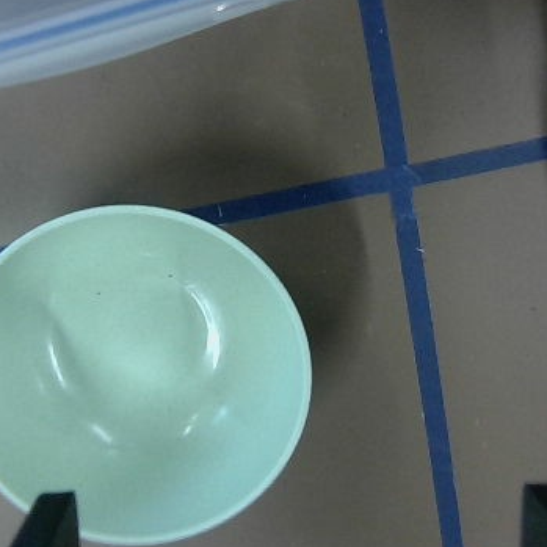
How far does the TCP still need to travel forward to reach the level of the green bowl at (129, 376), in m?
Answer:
Estimated 0.167 m.
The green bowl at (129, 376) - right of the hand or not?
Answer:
no
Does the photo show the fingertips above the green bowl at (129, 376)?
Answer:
No.
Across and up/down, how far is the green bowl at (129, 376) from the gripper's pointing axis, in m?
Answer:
Go 0.063 m left and 0.022 m down.
